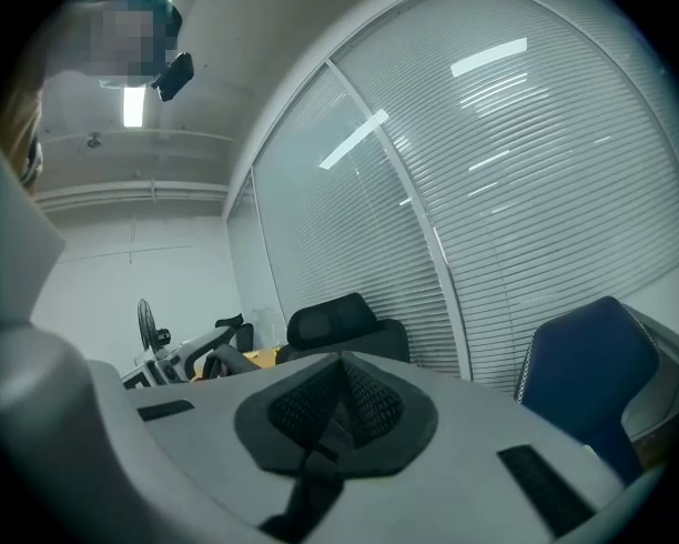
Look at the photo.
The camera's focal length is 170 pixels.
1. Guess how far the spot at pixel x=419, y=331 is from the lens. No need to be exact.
approx. 22 inches
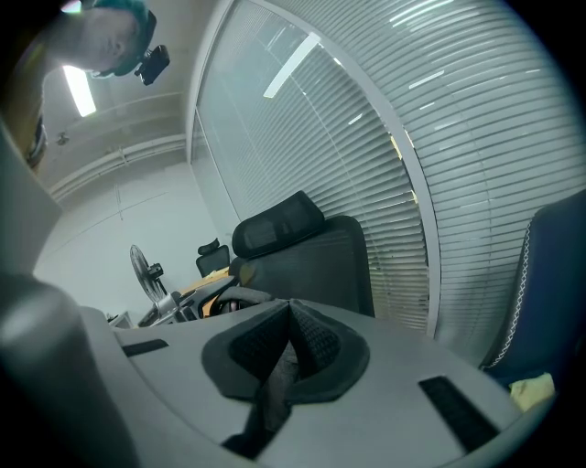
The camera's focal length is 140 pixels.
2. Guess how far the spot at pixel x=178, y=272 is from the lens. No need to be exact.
approx. 63 inches
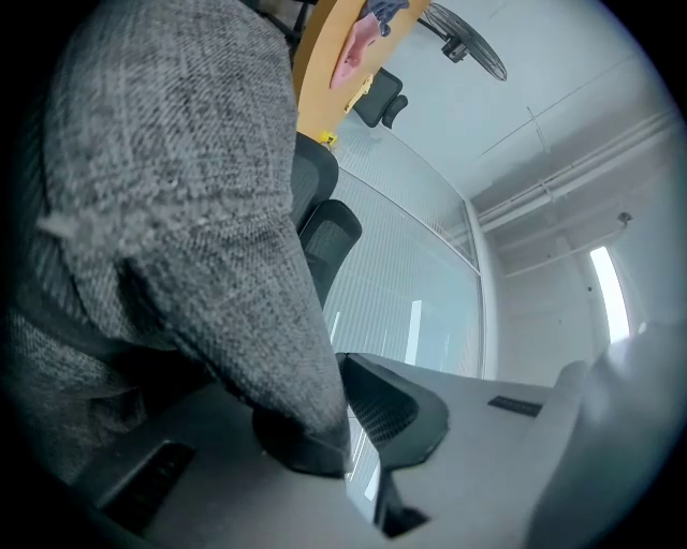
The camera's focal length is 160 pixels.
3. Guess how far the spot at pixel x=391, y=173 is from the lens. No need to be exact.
approx. 39 inches
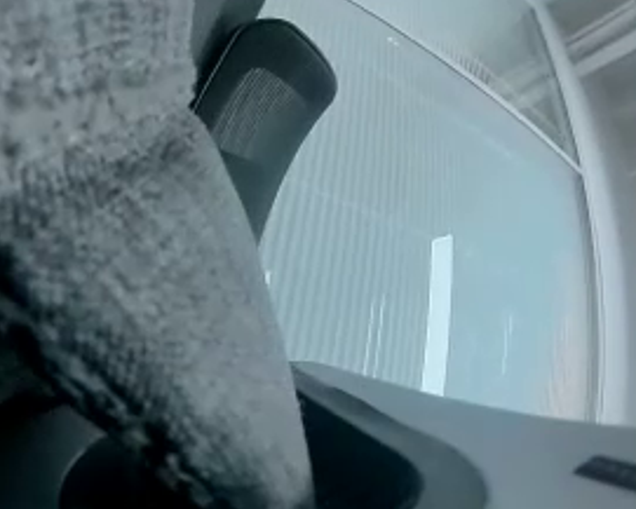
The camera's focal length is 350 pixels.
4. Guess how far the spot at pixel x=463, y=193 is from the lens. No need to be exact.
approx. 33 inches
